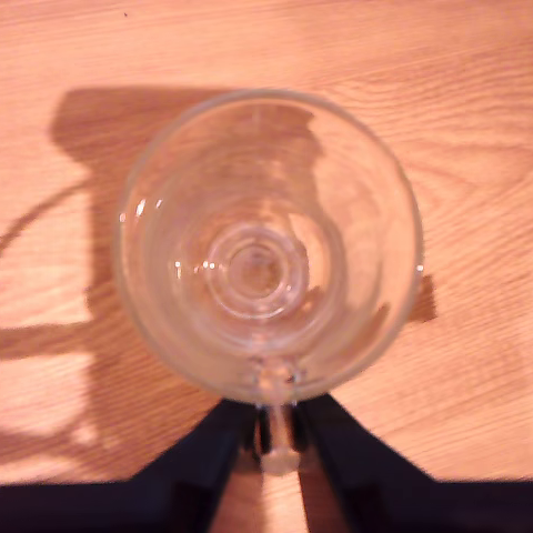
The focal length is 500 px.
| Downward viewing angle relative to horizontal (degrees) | 80 |
